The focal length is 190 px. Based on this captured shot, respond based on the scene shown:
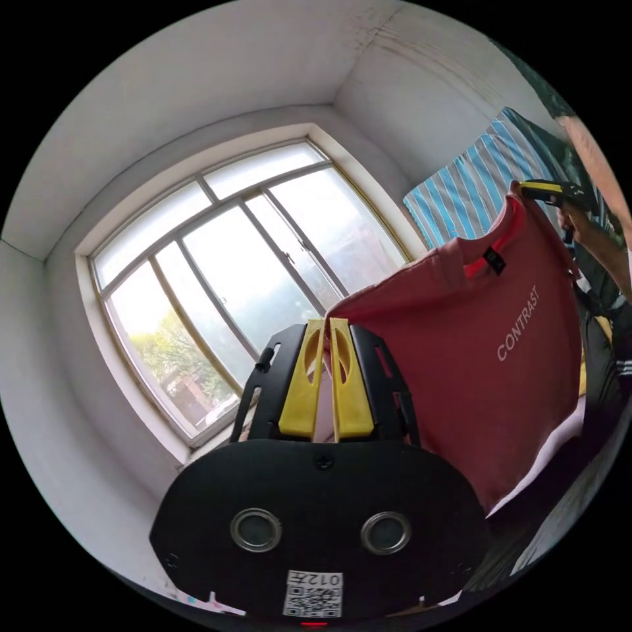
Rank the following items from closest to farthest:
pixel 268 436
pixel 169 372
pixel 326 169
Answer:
pixel 268 436 → pixel 169 372 → pixel 326 169

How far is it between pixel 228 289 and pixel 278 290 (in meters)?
0.375

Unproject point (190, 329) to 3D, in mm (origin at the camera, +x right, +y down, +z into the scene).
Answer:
(-915, 61, 1119)

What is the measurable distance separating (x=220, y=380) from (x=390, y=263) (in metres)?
1.838

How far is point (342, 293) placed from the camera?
153.1 cm

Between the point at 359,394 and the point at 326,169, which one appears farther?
the point at 326,169

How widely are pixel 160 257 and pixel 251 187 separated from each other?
36.41 inches

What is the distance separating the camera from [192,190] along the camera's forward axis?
108.7 cm

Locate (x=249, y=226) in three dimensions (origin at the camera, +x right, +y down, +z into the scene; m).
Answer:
(-0.557, -0.746, 1.291)

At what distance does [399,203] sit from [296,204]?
96.8cm

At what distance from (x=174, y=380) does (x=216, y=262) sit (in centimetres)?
93.6

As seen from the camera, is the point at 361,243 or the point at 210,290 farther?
the point at 361,243

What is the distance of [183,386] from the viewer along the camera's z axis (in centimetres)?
109.4

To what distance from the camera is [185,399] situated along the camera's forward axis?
43.01 inches

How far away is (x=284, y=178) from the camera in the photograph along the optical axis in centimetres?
135.1

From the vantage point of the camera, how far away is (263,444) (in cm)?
5.0

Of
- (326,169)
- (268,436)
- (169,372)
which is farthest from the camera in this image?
(326,169)

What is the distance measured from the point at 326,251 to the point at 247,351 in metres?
1.032

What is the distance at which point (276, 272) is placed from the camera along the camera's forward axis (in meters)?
1.373

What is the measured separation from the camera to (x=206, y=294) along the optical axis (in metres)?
1.172

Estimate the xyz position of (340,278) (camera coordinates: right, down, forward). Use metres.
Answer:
(0.168, -0.367, 1.561)

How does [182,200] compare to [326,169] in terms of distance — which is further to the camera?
[326,169]

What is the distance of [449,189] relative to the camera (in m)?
0.929
